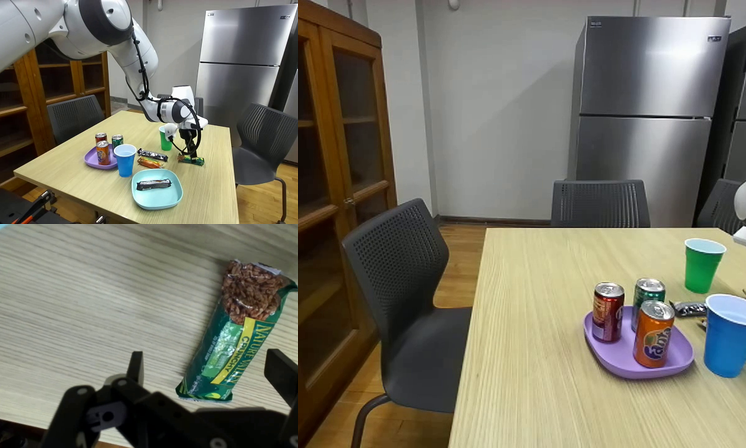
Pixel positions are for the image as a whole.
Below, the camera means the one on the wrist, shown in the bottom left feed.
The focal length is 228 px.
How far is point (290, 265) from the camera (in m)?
0.162
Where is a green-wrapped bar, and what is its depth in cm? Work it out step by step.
Position in the image: (231, 343)
Endpoints: (217, 401), (273, 267)
Apparent size = sqrt((273 - 217)^2 + (401 - 267)^2) = 145 px
Real size ≈ 11.7 cm
Distance = focal length * real size / apparent size = 228 * 11.7 / 145 = 18.4 cm
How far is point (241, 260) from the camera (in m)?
0.161
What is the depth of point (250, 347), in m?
0.170
